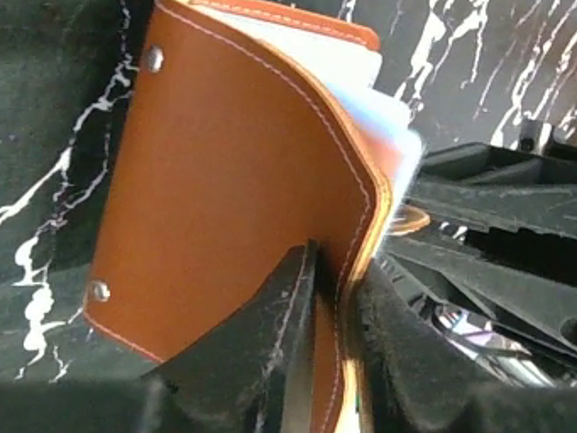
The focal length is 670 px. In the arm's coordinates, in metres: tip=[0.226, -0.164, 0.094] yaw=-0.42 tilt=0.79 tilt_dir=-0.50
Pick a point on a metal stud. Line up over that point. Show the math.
Metal stud: at (156, 58)
Spot straight below the gripper: (135, 76)
Offset right in the picture ≈ 0.000 m
Offset up in the picture ≈ 0.021 m
Picture right, in the arm's axes = (cos(yaw), sin(yaw)) = (cos(-0.42), sin(-0.42)) = (0.913, -0.408)
Picture up, in the arm's axes = (-sin(yaw), cos(yaw)) = (0.408, 0.913)
Move = offset right × picture right + offset up × picture up = 0.000 × (0.913, -0.408) + 0.021 × (0.408, 0.913) = (0.009, 0.019) m
Target = tip + move = (0.226, -0.164) + (0.009, 0.019) = (0.235, -0.145) m
Distance to move = √(0.009² + 0.019²) = 0.021 m
Lined up before moving (within 0.02 m)? 0.021 ≥ 0.02, so no
